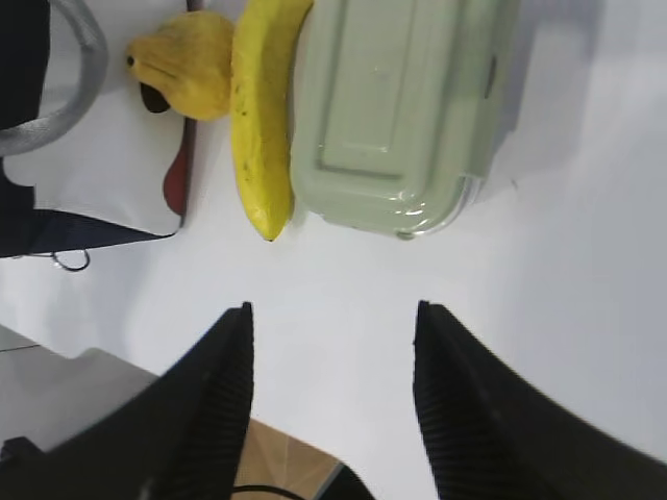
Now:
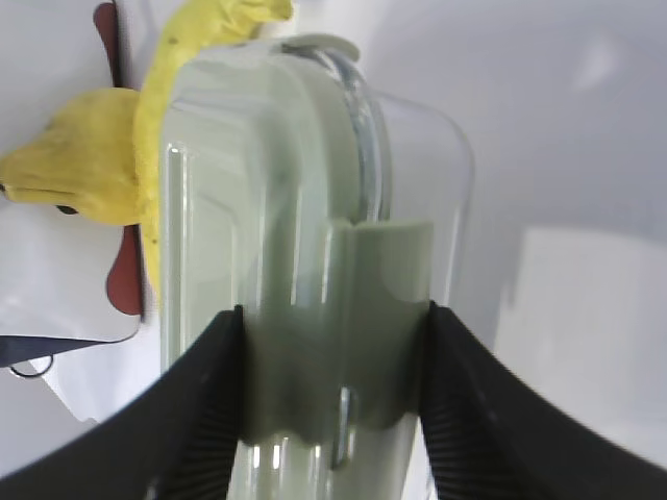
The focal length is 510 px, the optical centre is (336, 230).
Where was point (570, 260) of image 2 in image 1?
[564, 68]
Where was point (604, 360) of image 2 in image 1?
[584, 121]
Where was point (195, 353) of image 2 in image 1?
on the gripper
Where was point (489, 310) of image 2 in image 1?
[511, 115]
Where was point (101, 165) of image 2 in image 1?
[202, 59]
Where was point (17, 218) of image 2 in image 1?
[114, 103]
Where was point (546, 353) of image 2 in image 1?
[548, 129]
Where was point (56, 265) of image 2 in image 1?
[132, 153]
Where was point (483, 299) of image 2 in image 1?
[507, 109]
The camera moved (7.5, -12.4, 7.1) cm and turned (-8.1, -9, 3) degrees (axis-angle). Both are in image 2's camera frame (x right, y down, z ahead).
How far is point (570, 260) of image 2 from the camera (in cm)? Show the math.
Match in image 1: (564, 68)
Lens distortion: small
Without the rotation = (564, 68) rotated by (8.1, 9, -3) degrees = (675, -52)
Disparity in y = -52 - 260 = -312 px
Pixels from centre = -52 - 230 = -282 px
Depth = (focal length * move down - pixels from centre * move ahead) / disparity = (510 * (-12.4) - (-282) * 7.1) / (-312) = (-6324 - (-2002.2)) / (-312) = -4321.8 / (-312) = 13.9 cm
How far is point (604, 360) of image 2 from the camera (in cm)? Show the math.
Match in image 1: (584, 121)
Lens distortion: small
Without the rotation = (584, 121) rotated by (8.1, 9, -3) degrees = (698, 10)
Disparity in y = 10 - 360 = -350 px
Pixels from centre = 10 - 230 = -220 px
Depth = (focal length * move down - pixels from centre * move ahead) / disparity = (510 * (-12.4) - (-220) * 7.1) / (-350) = (-6324 - (-1562)) / (-350) = -4762 / (-350) = 13.6 cm
